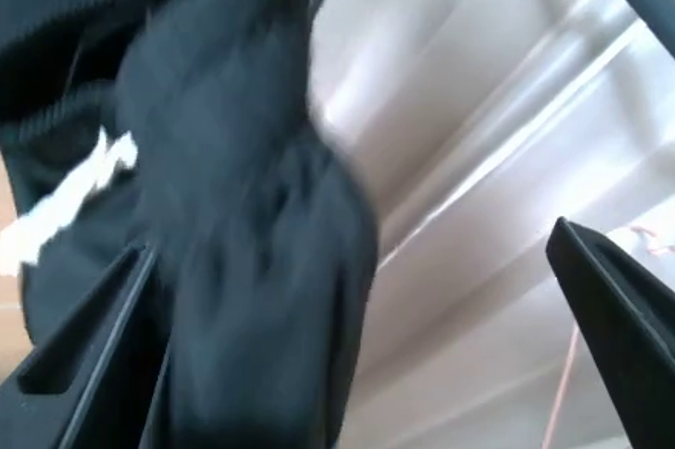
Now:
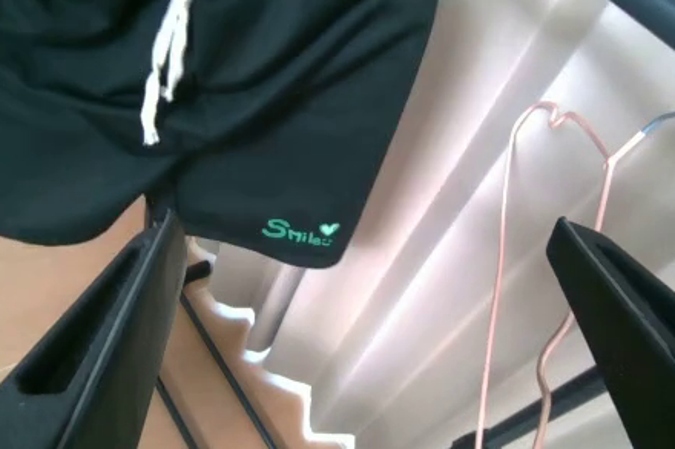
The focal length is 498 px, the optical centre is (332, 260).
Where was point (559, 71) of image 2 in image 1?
[658, 203]
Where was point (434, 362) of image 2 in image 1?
[436, 429]
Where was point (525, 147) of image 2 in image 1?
hidden
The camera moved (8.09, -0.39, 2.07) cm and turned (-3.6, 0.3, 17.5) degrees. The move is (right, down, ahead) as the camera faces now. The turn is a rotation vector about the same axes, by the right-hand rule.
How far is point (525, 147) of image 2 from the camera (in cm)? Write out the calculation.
Match in image 1: hidden, so can't triangulate
Depth ≈ 58.1 cm
